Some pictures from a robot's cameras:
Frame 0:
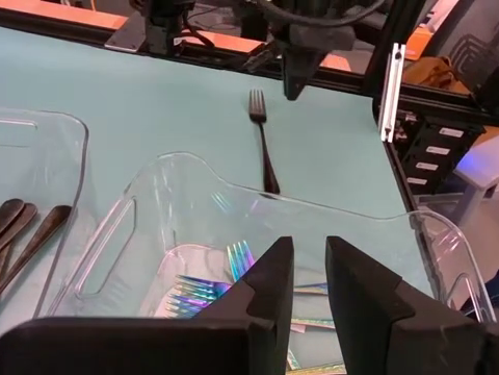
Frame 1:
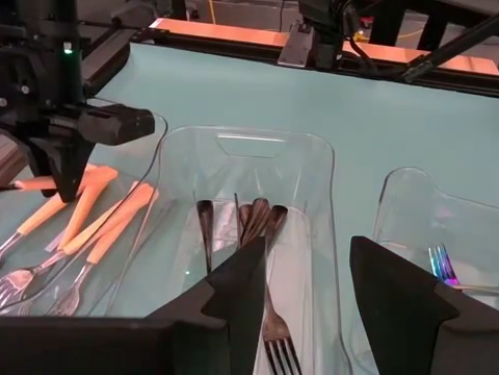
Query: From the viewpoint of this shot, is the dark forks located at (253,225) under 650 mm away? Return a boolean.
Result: True
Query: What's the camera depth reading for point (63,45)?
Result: The distance between the lens and point (63,45) is 268 mm.
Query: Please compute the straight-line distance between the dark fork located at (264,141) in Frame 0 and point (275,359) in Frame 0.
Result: distance from the dark fork located at (264,141) in Frame 0 to point (275,359) in Frame 0 is roughly 415 mm
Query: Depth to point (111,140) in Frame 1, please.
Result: Point (111,140) in Frame 1 is at a depth of 262 mm.
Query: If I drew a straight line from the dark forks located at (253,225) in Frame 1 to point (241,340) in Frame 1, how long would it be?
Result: Going straight from the dark forks located at (253,225) in Frame 1 to point (241,340) in Frame 1 covers 318 mm.
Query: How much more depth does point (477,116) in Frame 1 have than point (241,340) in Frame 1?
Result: Relative to the camera, point (477,116) in Frame 1 is deeper than point (241,340) in Frame 1 by 455 mm.
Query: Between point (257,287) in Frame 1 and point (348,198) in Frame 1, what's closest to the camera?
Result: Measured from the camera, the closer of point (257,287) in Frame 1 and point (348,198) in Frame 1 is point (257,287) in Frame 1.
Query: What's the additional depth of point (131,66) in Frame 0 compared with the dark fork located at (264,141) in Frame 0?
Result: Measured from the camera, point (131,66) in Frame 0 sits behind the dark fork located at (264,141) in Frame 0 by 78 mm.
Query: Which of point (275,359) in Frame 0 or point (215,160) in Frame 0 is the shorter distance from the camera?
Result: For point (275,359) in Frame 0 versus point (215,160) in Frame 0, closer to the camera is point (275,359) in Frame 0.
